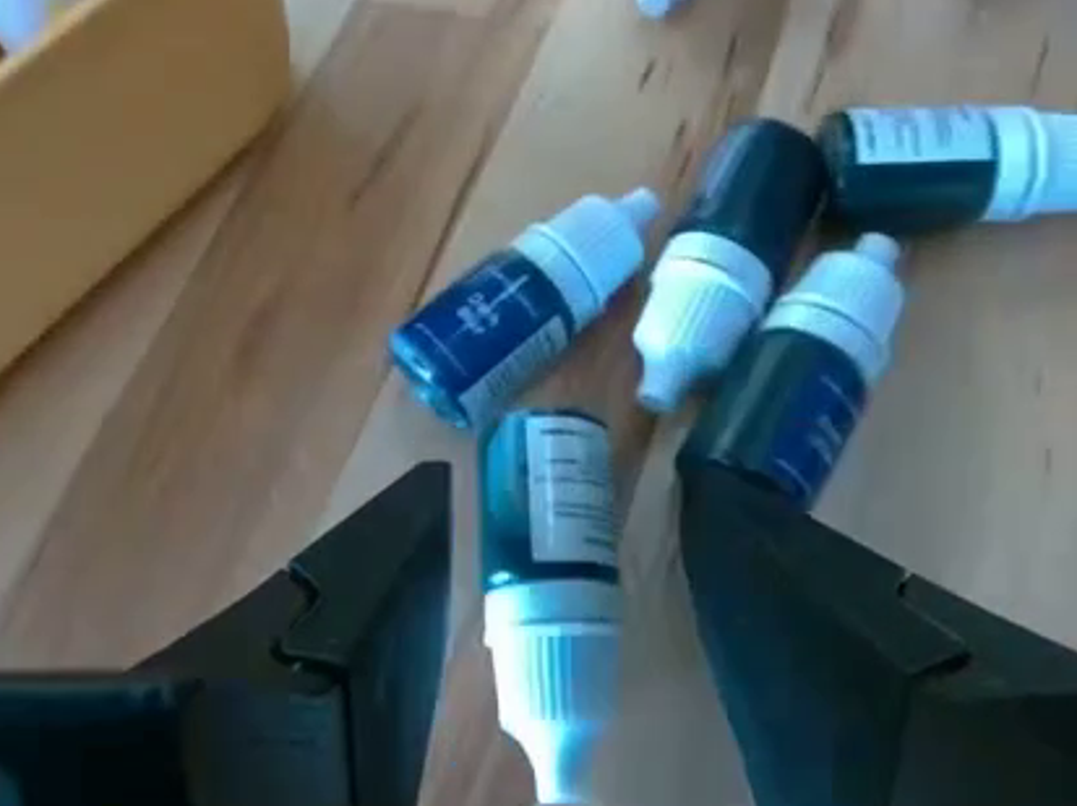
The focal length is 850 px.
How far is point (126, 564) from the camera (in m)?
0.13
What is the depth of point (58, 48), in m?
0.11
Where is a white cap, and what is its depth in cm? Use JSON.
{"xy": [843, 303], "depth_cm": 11.8}
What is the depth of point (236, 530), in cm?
13.1
